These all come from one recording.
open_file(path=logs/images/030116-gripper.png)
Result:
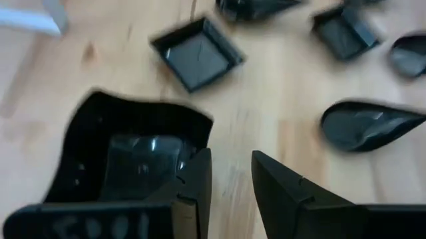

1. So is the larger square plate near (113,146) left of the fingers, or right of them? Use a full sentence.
Relative to the end effector, the larger square plate near (113,146) falls on the left.
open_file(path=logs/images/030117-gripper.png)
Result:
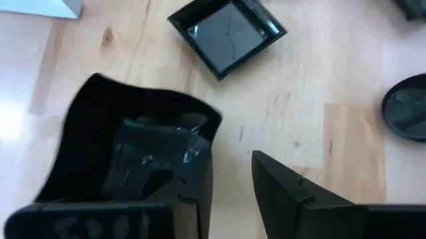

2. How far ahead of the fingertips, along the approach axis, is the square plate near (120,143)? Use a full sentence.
In the gripper's forward direction, the gap from the tips to the square plate near (120,143) measures 3.0 cm.
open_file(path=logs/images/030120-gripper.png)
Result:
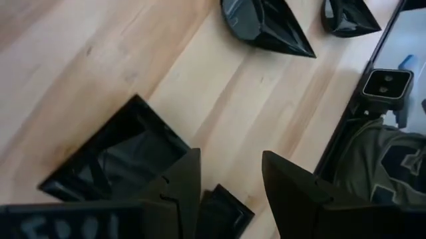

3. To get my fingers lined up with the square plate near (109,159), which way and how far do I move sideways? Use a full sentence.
Relative to the jaws, the side-to-side position of the square plate near (109,159) is 6.8 cm left.
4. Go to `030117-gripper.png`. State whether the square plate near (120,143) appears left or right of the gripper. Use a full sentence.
To grasp the square plate near (120,143), the jaws have to slide left.
